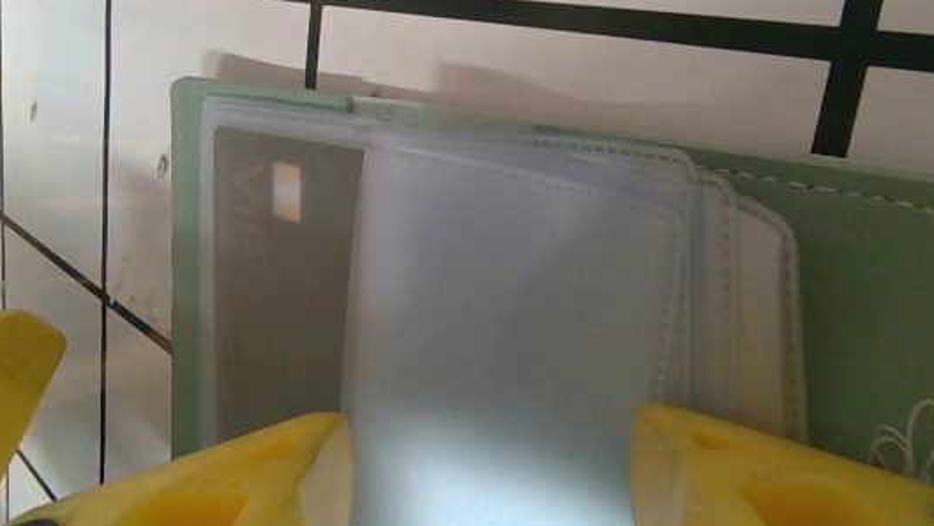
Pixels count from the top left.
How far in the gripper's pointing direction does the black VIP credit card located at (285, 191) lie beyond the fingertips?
64 mm
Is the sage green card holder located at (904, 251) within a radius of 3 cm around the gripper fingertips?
no
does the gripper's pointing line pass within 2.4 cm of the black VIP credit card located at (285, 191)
no
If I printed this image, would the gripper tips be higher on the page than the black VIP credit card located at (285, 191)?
no
